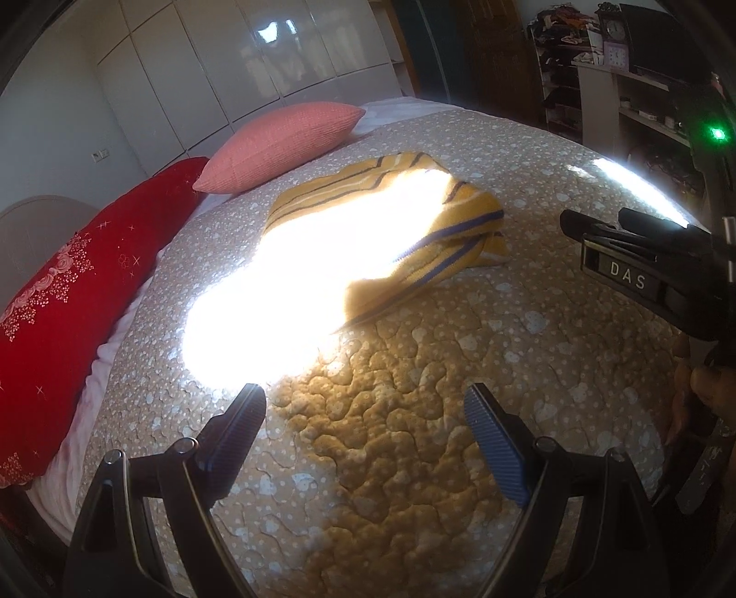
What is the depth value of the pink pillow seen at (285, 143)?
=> 52.2 cm.
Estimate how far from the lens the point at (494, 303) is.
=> 18.6 cm.
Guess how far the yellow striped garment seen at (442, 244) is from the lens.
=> 18.2 cm.
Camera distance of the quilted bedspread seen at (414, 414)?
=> 15.3 cm.
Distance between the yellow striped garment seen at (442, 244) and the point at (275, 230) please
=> 15.3 cm.
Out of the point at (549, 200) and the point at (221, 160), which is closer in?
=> The point at (549, 200).
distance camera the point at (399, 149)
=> 46.5 cm.
